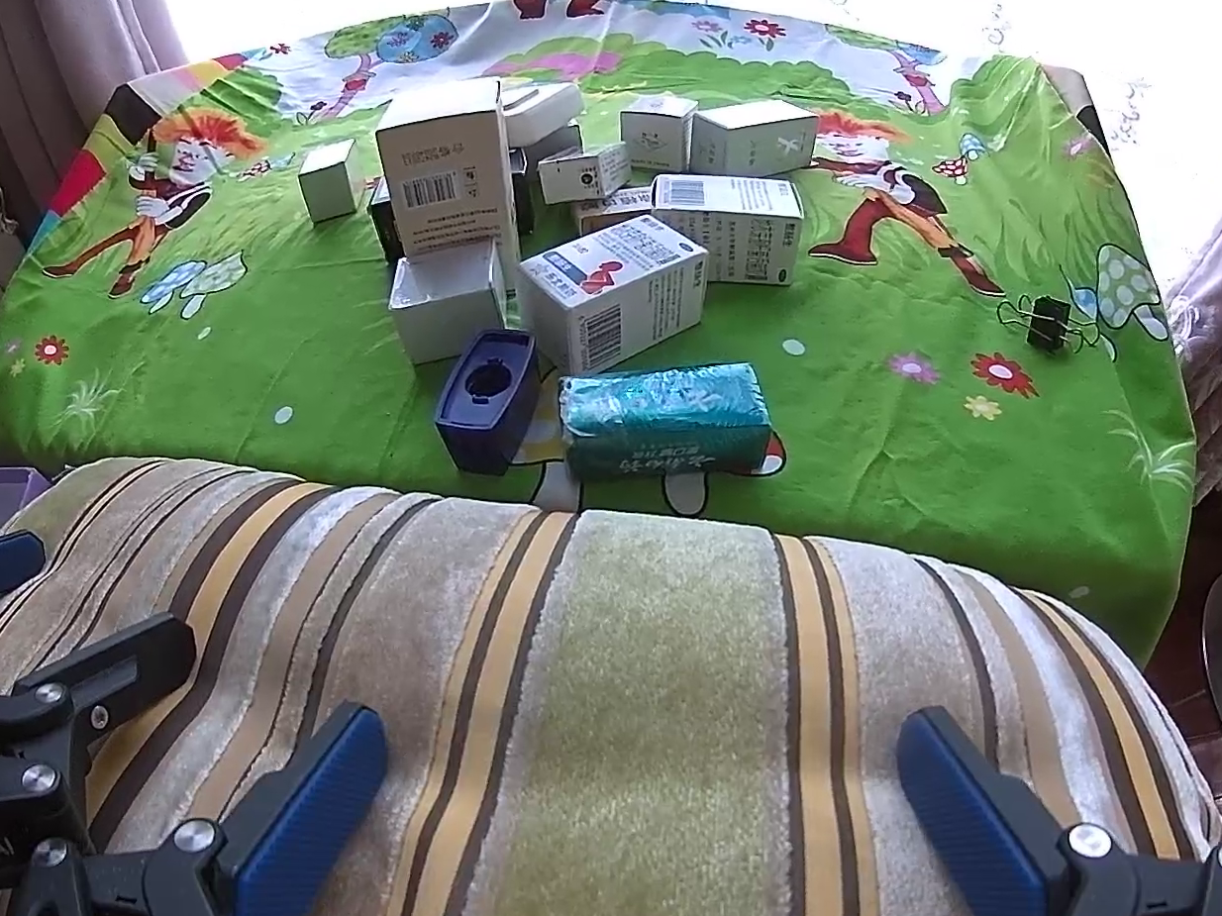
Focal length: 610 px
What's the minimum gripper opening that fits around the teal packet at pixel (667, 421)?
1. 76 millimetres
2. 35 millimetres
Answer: 2.
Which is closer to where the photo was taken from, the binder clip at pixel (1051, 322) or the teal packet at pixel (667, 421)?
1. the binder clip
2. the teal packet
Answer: 2.
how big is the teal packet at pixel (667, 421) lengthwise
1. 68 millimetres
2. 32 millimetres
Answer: 1.
